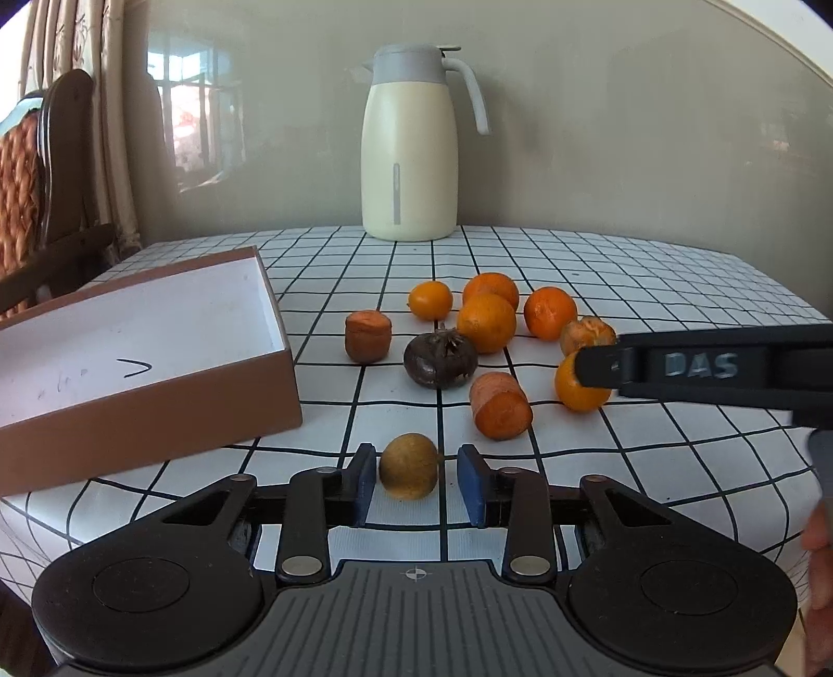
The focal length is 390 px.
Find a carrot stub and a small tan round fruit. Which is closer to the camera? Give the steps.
Carrot stub: at (367, 336), depth ≈ 23.8 cm
Small tan round fruit: at (409, 473), depth ≈ 14.8 cm
Compare the depths: 14.8 < 23.8
Answer: small tan round fruit
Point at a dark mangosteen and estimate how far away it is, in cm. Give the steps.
Pixel: (440, 361)
Edge pixels: (405, 369), (476, 350)
Span in the image = √((476 − 405)² + (369 − 350)²) = 73 px
True span ≈ 4.2 cm
Depth = focal length × true span / span in the image = 390 × 4.2 / 73 = 22.4 cm
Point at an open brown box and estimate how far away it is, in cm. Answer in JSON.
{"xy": [156, 333], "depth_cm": 27.7}
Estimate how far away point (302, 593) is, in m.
0.053
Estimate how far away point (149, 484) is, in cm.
15.3
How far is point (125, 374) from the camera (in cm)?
22.7
